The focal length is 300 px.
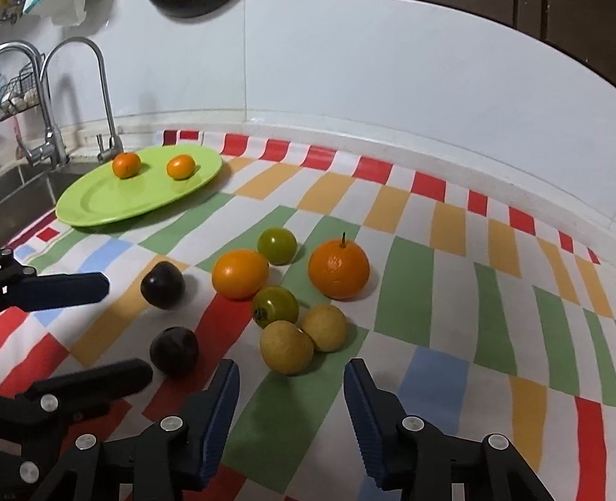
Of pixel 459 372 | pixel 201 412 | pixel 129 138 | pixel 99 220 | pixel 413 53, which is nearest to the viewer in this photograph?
pixel 201 412

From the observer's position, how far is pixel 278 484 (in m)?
0.104

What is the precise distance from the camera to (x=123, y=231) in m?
0.257

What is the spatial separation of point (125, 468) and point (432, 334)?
183 mm

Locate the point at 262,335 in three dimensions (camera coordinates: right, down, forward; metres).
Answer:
(-0.024, 0.044, 0.151)

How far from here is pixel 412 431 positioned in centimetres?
6.8

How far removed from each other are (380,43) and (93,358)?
0.431m

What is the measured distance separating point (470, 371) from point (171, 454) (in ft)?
0.562

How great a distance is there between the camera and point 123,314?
0.177 m

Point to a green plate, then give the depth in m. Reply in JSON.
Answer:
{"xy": [102, 200], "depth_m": 0.306}

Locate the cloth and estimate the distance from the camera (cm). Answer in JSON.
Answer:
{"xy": [433, 292], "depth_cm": 21.3}

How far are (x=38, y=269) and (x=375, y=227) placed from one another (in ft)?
1.096

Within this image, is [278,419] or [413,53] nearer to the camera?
[278,419]

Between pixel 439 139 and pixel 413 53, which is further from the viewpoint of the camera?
pixel 439 139

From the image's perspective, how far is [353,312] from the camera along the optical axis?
0.632 feet

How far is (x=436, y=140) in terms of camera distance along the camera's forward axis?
0.354 m

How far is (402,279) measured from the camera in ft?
0.730

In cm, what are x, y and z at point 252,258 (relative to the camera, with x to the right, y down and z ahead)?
(-3.6, 0.5, 19.0)

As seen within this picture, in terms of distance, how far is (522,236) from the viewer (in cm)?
30.0
